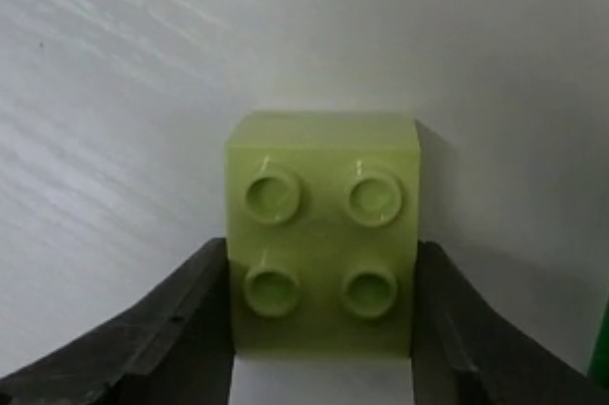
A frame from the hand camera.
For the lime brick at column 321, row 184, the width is 1.2 inches.
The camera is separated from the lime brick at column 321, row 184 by 5.0 inches.
